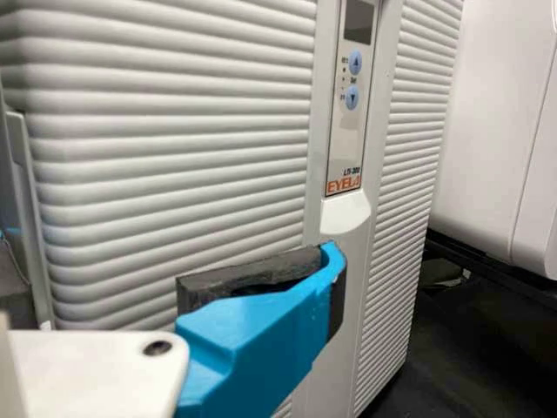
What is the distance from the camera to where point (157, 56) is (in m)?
0.140

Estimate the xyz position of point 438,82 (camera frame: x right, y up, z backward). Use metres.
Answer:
(0.125, 0.095, -0.302)

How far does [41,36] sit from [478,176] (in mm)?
358

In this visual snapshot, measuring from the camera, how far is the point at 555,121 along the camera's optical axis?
0.306 metres

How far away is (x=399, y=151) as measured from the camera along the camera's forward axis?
280 millimetres

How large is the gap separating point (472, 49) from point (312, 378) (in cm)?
31.3

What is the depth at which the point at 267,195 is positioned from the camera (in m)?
0.192

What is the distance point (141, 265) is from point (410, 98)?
214 mm

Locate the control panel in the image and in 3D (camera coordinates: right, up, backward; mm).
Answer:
(346, 112), at (41, 53, -225)

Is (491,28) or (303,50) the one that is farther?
(491,28)

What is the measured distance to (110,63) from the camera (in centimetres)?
13.0

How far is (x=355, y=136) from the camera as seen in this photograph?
0.780 ft

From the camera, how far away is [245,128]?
0.569 ft

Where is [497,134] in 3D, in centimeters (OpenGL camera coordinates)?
(19.5, 6.3, -34.7)

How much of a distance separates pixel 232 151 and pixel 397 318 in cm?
25.7

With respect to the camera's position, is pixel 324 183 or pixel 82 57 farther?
pixel 324 183

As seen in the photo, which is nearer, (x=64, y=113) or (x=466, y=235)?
(x=64, y=113)

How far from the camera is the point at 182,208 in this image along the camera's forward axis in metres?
0.160
